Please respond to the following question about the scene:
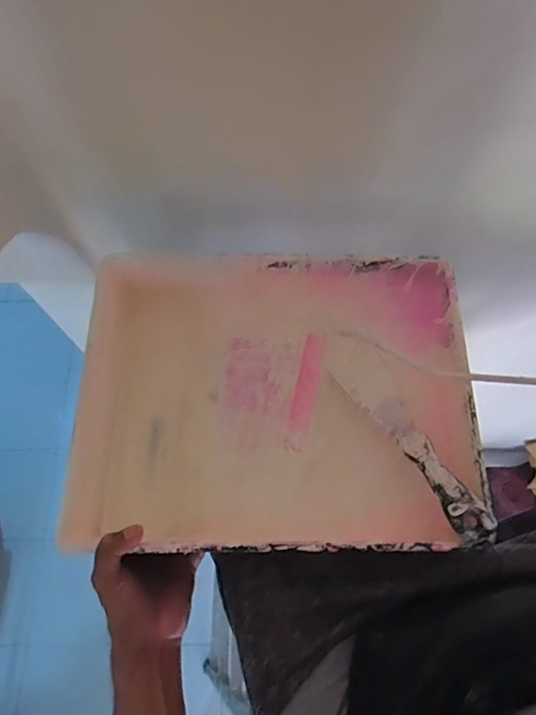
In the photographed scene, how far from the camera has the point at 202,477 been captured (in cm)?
47.1

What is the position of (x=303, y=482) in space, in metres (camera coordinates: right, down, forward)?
(0.032, 0.116, 0.448)

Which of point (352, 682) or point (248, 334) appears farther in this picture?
point (248, 334)

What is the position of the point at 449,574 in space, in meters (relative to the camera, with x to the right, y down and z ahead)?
(0.151, 0.180, 0.404)

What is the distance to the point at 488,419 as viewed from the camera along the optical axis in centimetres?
157.4

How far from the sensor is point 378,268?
49.9 cm

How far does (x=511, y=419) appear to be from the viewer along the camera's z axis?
1.52 metres

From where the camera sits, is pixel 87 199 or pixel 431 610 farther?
pixel 87 199

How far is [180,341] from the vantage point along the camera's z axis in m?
0.54

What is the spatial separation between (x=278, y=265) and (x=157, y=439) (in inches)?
8.67

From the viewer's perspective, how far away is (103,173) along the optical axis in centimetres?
51.8

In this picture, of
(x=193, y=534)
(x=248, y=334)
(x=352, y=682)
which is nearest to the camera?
(x=352, y=682)

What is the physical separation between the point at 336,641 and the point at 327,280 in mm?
327

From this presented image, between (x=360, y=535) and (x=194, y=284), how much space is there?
306mm

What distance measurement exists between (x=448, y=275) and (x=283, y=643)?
366 millimetres

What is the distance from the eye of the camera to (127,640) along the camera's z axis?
37.5 cm

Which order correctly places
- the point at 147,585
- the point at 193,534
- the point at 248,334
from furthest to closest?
1. the point at 248,334
2. the point at 193,534
3. the point at 147,585

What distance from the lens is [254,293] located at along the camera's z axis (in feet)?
1.71

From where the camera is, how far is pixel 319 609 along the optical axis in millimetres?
388

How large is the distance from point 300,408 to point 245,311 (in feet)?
0.45

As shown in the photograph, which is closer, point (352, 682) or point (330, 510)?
point (352, 682)

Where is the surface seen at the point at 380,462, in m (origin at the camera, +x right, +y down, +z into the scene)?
(0.100, 0.093, 0.432)

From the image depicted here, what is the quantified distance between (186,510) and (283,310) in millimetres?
223
